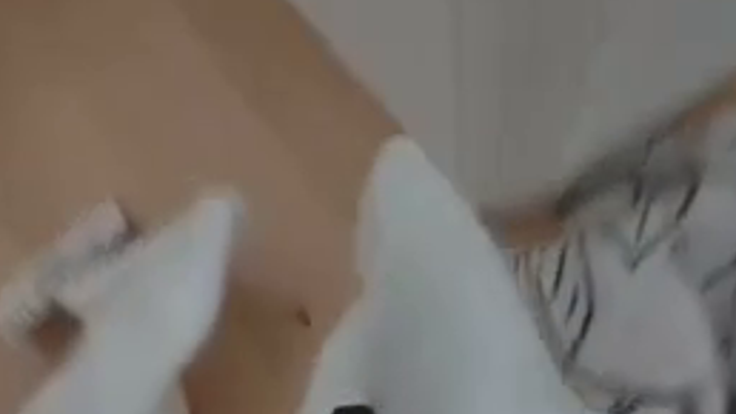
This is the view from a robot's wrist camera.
In terms of distance from the camera, does pixel x=235, y=204 exceed pixel x=497, y=38? Return a boolean. true
Which of the two, pixel x=106, y=12 or pixel x=446, y=75, is further from the camera? pixel x=106, y=12
What's the depth to pixel x=309, y=109 in cm? 30.1 cm
What's the depth to pixel x=15, y=72 in cm? 31.8 cm
Determine the distance from pixel x=497, y=38 to pixel x=15, y=72. (in cm) 17.7 cm
Estimate, in the real 3D scene, the distance from pixel x=101, y=52 to pixel x=309, y=109. (in cm) 7.7 cm
How far back from the lens is pixel x=101, y=52 in cm? 31.7 cm
